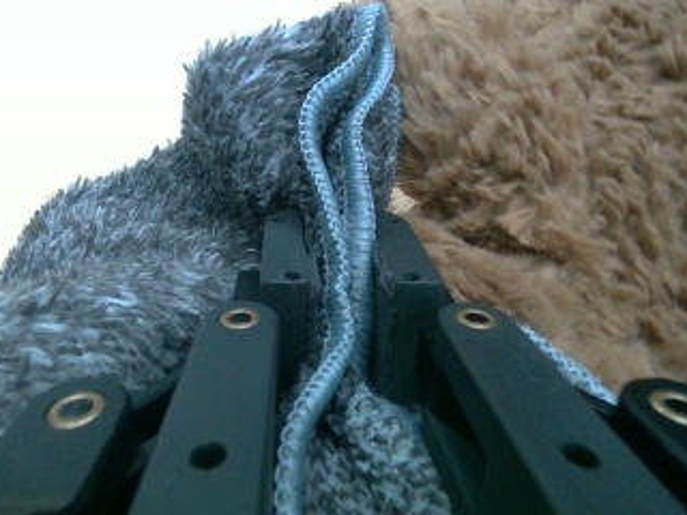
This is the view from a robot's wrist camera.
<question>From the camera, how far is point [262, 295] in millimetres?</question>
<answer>83 mm.</answer>
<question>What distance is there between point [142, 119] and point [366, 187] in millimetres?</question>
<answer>203 mm.</answer>
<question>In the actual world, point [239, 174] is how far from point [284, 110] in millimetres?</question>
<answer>20 mm.</answer>
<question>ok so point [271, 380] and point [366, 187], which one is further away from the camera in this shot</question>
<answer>Point [366, 187].</answer>
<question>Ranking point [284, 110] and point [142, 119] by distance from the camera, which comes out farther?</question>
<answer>Point [142, 119].</answer>
